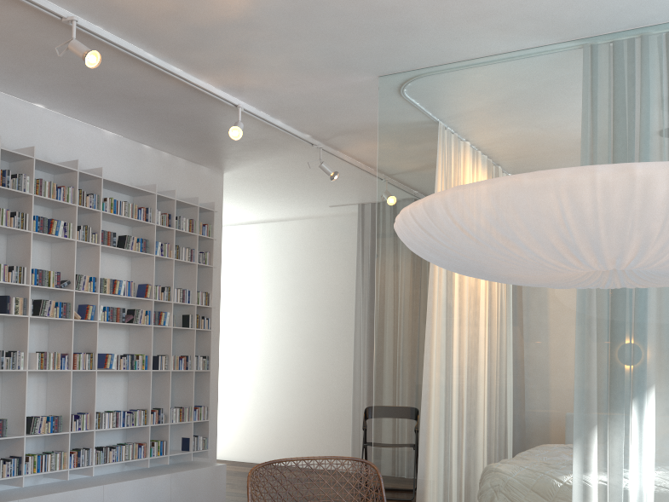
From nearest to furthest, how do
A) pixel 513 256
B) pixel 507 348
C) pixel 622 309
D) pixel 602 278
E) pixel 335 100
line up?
pixel 513 256
pixel 602 278
pixel 622 309
pixel 507 348
pixel 335 100

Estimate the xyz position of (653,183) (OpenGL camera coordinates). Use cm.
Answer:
(77, 16, -183)

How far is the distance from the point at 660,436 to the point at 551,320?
29.4 inches

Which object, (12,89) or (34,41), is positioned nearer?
(34,41)

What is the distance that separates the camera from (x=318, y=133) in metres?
5.51

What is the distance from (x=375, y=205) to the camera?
7703 millimetres

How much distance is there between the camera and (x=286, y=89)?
184 inches

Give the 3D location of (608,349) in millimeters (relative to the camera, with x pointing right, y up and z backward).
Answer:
(1321, -473, -3568)

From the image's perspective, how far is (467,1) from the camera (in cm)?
353

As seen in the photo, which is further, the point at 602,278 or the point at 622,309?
the point at 622,309

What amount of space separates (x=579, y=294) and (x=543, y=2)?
1.36 meters

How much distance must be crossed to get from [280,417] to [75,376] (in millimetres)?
3568

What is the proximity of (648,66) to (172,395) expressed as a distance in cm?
411

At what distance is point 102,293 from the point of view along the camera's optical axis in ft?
16.8

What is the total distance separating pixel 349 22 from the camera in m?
3.77

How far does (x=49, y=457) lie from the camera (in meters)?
4.65

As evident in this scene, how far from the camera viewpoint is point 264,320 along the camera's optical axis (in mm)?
8606

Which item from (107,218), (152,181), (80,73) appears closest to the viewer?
(80,73)

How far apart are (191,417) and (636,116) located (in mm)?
3858

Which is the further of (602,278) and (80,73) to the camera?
(80,73)

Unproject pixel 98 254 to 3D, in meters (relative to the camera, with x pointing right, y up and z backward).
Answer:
(-1.58, -0.03, -5.13)

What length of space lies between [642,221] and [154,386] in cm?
448

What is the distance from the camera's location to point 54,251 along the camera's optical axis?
5.05 metres
